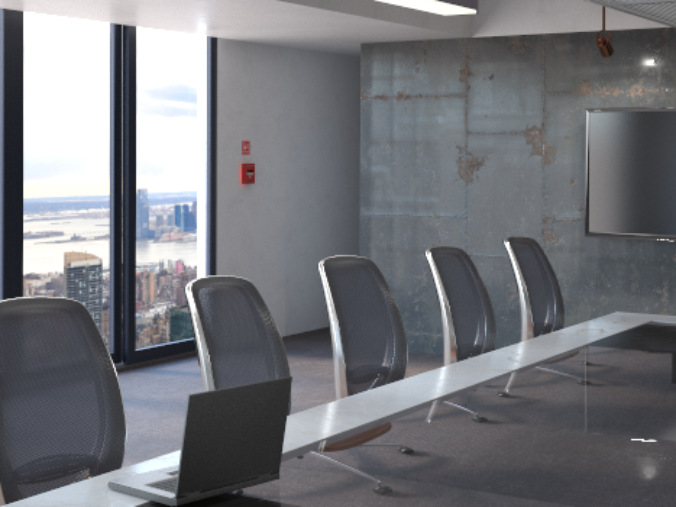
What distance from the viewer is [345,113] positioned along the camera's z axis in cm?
1222

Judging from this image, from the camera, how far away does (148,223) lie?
9.73m

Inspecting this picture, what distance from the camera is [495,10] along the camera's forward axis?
10.1 metres

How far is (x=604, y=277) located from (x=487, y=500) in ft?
22.0

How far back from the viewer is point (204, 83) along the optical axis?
33.7 ft

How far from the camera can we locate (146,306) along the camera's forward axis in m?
9.77

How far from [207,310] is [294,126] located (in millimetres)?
7121

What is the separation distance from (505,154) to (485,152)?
0.17 meters

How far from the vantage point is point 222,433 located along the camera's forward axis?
10.5 feet

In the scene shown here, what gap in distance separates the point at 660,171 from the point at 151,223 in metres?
3.78

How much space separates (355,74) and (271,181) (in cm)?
180

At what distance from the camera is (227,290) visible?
4598 mm

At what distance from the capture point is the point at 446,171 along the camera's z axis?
34.0ft

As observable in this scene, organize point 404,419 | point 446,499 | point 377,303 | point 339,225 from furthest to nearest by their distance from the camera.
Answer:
point 339,225 > point 377,303 > point 404,419 > point 446,499

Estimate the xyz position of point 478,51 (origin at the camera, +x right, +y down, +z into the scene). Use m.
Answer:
(1.11, -1.60, 10.14)

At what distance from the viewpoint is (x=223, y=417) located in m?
3.19

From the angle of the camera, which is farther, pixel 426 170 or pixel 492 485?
pixel 426 170

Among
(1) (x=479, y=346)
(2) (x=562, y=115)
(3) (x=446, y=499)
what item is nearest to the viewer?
(3) (x=446, y=499)

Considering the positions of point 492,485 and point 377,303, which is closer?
point 492,485

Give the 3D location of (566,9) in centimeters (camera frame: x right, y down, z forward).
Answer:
(173, -185, 977)

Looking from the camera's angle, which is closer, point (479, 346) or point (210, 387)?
point (210, 387)

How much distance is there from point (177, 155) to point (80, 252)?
4.22ft

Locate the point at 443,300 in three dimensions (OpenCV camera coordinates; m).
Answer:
(0.48, 0.21, 6.00)
